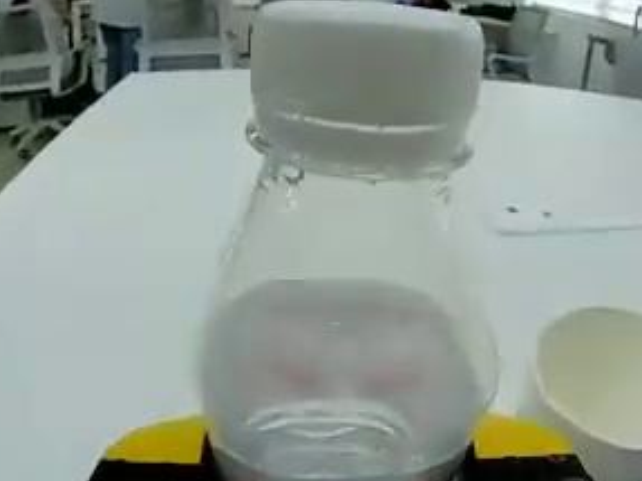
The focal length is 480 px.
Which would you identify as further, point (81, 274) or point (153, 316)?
point (81, 274)

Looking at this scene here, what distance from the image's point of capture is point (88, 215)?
1.185 ft

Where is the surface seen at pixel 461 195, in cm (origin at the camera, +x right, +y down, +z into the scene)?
(12.8, -4.0, 41.8)

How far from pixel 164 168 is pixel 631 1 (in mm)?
3697

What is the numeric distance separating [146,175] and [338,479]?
0.408m

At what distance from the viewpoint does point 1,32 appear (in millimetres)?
2044

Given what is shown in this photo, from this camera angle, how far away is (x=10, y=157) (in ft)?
7.684

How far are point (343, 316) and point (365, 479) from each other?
0.031 m

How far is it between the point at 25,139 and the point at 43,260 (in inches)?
108.57

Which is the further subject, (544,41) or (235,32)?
(544,41)

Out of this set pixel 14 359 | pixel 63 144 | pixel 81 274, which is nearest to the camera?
pixel 14 359

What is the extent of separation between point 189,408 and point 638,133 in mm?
813

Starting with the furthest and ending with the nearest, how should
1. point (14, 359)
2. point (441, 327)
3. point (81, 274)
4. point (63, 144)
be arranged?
point (63, 144)
point (81, 274)
point (14, 359)
point (441, 327)

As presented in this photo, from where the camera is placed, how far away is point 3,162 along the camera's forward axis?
229.4 centimetres

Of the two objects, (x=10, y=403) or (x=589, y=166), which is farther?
(x=589, y=166)

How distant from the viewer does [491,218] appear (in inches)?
15.13

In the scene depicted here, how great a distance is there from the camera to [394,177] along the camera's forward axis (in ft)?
0.198

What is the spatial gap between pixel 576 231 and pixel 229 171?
32.3cm

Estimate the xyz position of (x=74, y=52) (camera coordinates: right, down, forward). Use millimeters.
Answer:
(-1465, -1079, 2367)

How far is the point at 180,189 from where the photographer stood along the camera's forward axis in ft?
1.341

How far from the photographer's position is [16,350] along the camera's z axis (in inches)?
8.95

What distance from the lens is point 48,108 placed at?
8.532ft

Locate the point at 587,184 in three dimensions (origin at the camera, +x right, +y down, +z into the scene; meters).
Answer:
(0.292, -0.058, 0.460)
